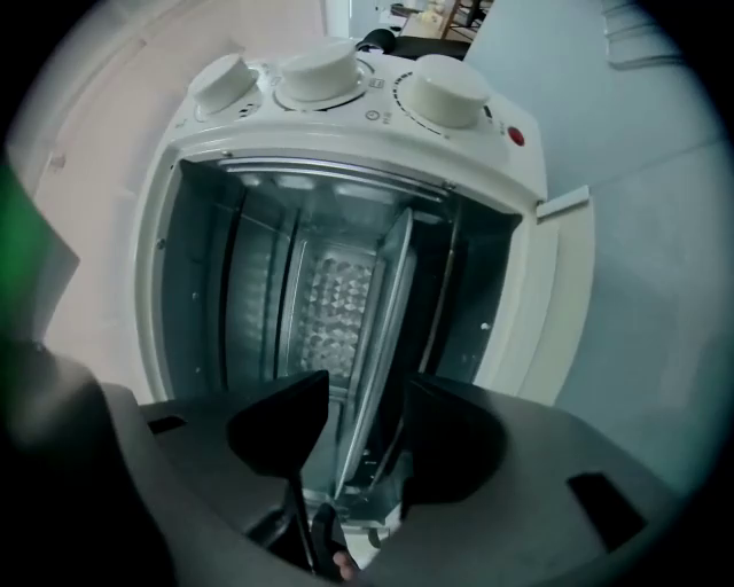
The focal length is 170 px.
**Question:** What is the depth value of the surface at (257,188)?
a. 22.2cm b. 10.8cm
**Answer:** b. 10.8cm

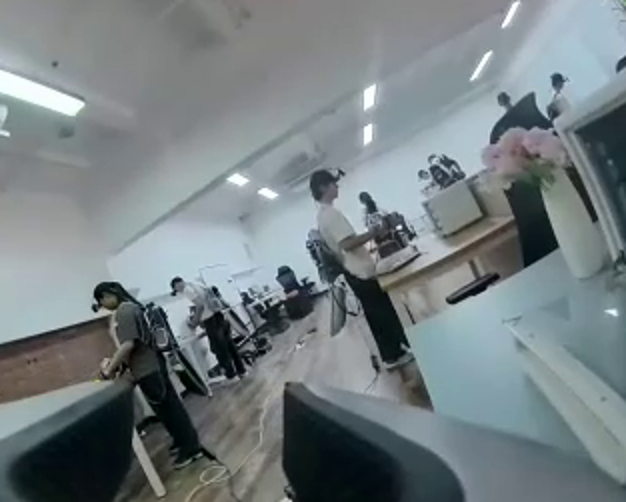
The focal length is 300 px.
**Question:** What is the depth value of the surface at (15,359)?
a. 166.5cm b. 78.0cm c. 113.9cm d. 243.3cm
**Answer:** a. 166.5cm

